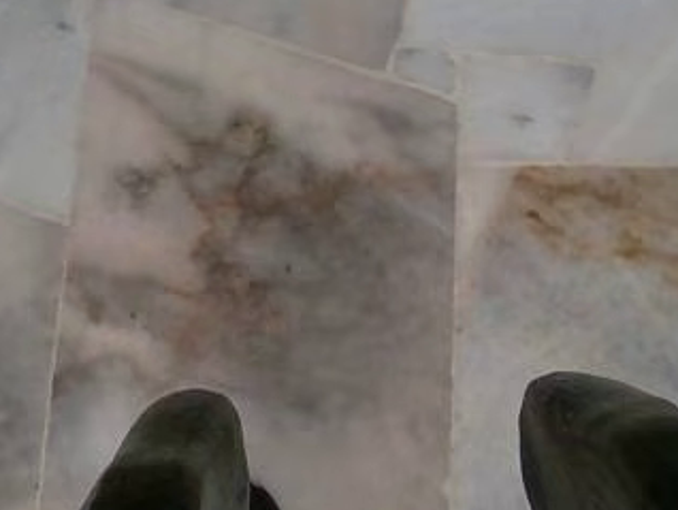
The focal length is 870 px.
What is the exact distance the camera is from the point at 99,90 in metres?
0.740

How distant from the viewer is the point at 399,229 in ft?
2.322

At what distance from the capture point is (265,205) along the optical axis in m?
0.713

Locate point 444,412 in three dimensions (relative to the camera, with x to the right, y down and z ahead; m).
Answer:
(0.082, 0.124, 0.670)

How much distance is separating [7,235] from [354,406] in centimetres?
32.0

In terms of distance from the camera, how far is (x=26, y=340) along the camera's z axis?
68.5 centimetres

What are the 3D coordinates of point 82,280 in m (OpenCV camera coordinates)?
(-0.211, 0.022, 0.698)

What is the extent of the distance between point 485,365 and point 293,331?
0.505 ft

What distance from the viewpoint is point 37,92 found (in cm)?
74.0

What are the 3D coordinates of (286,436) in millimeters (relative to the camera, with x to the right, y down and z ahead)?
(-41, 143, 666)

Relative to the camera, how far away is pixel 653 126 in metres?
0.732

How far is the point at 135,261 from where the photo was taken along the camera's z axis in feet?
2.302

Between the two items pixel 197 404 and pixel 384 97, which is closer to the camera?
pixel 197 404

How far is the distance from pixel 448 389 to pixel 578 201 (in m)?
0.188

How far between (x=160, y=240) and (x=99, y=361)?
11.1 centimetres

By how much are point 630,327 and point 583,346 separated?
41 mm

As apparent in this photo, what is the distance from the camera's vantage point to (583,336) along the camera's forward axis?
68.7cm

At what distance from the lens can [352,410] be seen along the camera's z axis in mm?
671

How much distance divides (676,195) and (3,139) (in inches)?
22.14

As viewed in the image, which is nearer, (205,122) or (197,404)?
(197,404)
